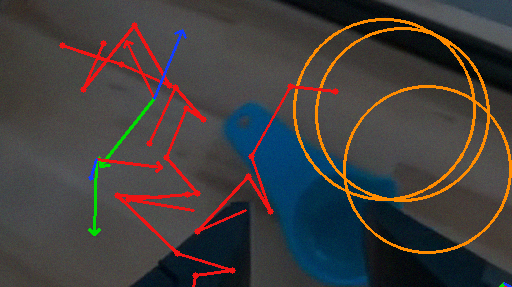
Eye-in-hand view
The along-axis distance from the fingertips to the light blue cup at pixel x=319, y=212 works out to 6.8 inches.
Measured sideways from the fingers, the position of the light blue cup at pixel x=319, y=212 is 0.9 inches to the right.
